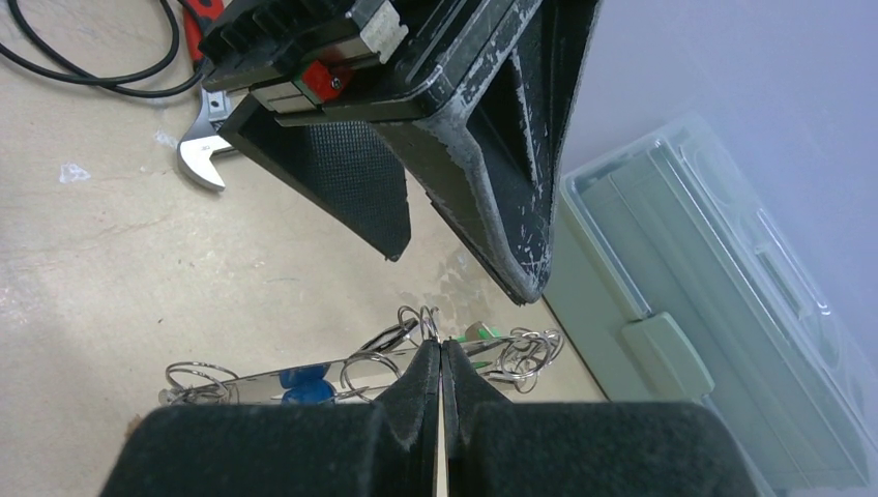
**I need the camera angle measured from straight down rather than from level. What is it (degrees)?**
44

